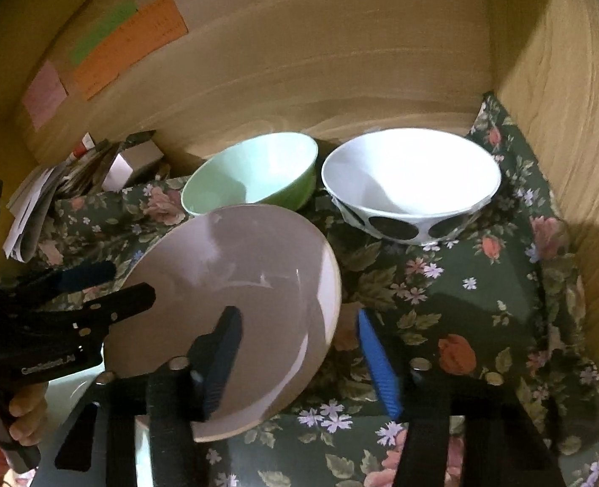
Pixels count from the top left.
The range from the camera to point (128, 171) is 10 inches.
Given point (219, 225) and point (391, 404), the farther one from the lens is point (219, 225).
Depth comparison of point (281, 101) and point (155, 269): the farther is point (281, 101).
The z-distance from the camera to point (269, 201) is 8 inches.
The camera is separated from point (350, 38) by 8 inches.
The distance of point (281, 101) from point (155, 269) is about 9 inches.
